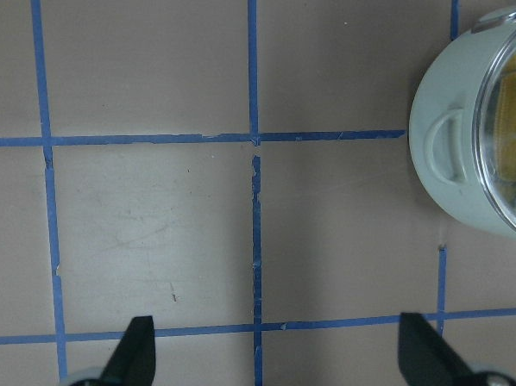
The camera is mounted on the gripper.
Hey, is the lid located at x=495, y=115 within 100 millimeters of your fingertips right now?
No.
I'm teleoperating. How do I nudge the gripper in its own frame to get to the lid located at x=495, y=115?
Right by 215 millimeters, then up by 94 millimeters, then forward by 214 millimeters.
